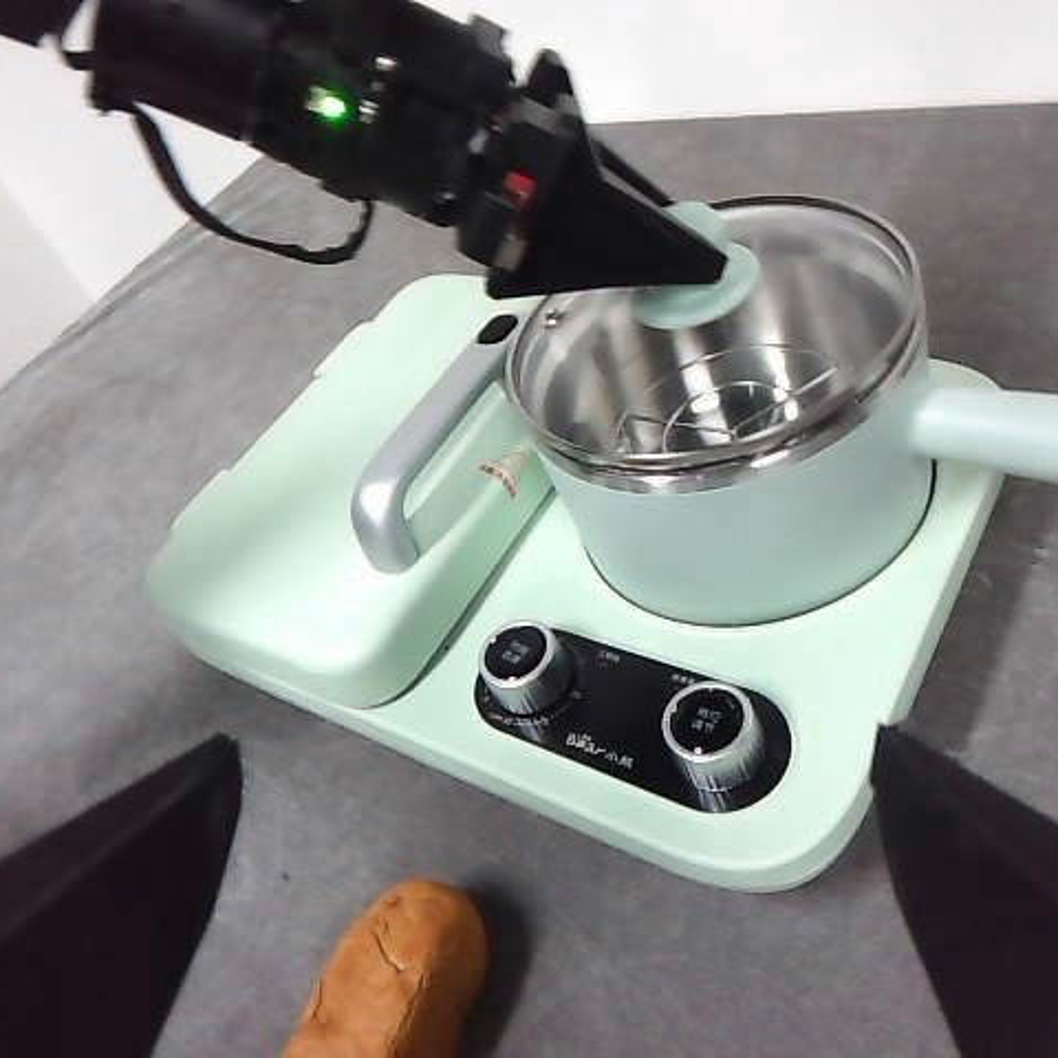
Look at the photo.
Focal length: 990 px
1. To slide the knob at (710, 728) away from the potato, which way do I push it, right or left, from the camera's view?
Right.
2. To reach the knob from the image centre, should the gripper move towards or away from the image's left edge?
Away from.
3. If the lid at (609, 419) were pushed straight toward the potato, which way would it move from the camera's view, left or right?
Left.
